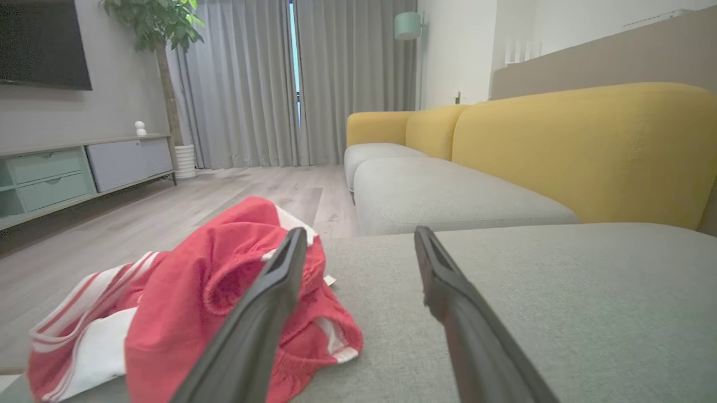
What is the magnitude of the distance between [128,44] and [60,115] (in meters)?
1.081

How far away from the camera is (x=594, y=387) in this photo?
20.6 cm

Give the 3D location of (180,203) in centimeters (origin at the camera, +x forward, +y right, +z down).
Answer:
(207.8, -137.4, -8.1)

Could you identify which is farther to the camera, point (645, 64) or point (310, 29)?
point (310, 29)

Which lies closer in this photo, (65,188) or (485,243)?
(485,243)

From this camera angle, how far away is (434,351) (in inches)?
9.54

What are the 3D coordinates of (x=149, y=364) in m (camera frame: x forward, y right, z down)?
(0.182, -0.145, 0.104)

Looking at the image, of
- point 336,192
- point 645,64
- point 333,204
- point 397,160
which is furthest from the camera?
point 336,192

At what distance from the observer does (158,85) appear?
9.377 ft

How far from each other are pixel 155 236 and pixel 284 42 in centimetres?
283.9

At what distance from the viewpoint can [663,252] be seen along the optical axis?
402 millimetres

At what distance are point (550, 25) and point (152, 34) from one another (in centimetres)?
333.8

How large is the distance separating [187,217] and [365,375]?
188.7 cm

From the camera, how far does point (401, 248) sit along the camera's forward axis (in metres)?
0.439

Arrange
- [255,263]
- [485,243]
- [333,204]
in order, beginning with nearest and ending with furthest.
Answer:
[255,263], [485,243], [333,204]

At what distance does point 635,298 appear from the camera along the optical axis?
296 millimetres

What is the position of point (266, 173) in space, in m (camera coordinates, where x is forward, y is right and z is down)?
(3.171, -1.073, -0.466)

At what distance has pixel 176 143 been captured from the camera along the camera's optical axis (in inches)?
112.73

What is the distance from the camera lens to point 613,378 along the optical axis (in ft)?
0.693

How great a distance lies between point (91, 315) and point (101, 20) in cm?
318.4

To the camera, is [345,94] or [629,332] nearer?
[629,332]

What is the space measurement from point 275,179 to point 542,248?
2719mm

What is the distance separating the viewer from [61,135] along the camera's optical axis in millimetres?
1829
